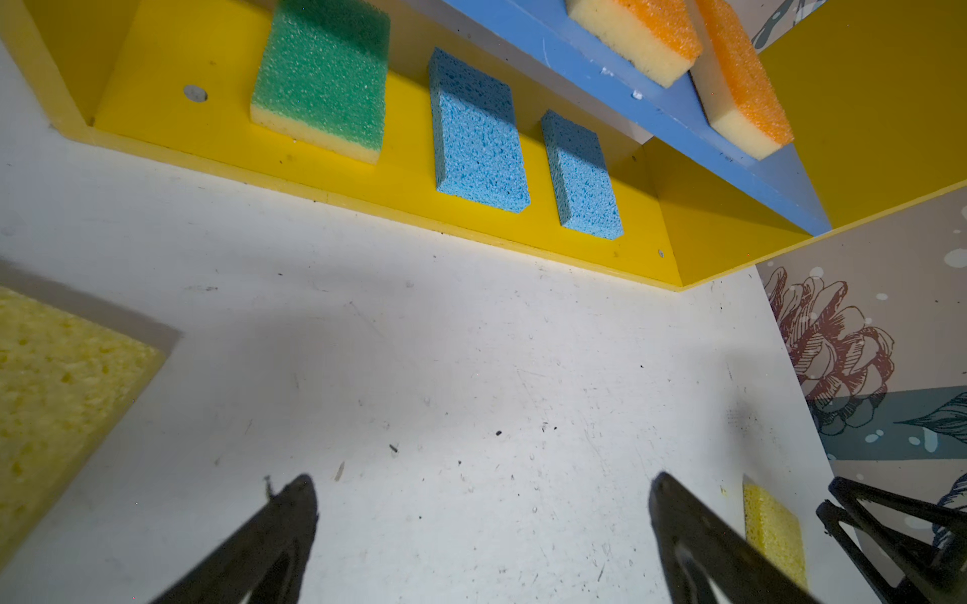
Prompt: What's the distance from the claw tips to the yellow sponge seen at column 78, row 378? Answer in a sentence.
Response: The yellow sponge seen at column 78, row 378 is 151 mm away.

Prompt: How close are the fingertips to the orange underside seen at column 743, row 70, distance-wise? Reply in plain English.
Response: Around 257 mm to the orange underside seen at column 743, row 70.

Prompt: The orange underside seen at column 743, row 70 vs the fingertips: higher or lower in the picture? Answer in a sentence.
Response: In the picture, the orange underside seen at column 743, row 70 appears higher than the fingertips.

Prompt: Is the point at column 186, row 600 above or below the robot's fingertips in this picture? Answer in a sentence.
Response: In the picture, the point at column 186, row 600 is below the robot's fingertips.

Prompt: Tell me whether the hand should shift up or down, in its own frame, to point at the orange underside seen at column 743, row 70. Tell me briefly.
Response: You'd move up.

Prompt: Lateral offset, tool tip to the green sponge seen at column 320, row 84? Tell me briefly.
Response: 92 mm to the left.

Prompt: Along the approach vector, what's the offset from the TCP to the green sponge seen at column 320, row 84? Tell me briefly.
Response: The green sponge seen at column 320, row 84: 170 mm.

